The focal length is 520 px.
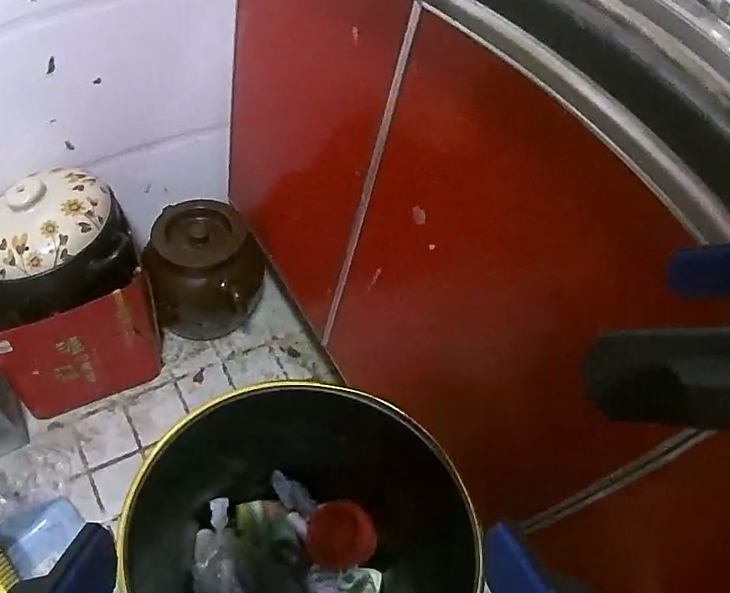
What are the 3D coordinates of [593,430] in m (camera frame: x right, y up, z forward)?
(0.195, -0.103, 0.394)

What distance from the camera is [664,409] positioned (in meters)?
0.087

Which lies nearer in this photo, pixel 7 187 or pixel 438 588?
pixel 438 588

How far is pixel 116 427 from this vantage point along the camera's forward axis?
0.788 m

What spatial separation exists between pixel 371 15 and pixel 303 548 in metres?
0.516

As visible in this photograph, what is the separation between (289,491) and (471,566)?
21.3 cm

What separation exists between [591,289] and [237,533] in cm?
38.3

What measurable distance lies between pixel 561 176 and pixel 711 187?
13.6 cm

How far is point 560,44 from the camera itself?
273 mm

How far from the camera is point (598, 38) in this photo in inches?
9.73

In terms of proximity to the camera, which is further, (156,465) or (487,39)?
(487,39)

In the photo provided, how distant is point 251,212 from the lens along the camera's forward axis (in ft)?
3.020

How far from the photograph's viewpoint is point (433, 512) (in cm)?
37.0

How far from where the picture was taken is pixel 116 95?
70.5 centimetres

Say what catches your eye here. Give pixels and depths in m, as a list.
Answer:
- brown jar (205, 268): 0.795 m
- black trash bin (294, 390): 0.362 m
- blue dustpan (25, 549): 0.585 m
- red cup (340, 533): 0.420 m
- flower-lidded pot (42, 239): 0.594 m

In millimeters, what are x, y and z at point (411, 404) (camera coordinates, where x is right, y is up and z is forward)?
(61, -137, 652)

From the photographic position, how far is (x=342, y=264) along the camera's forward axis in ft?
2.260

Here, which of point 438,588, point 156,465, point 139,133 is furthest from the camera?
point 139,133
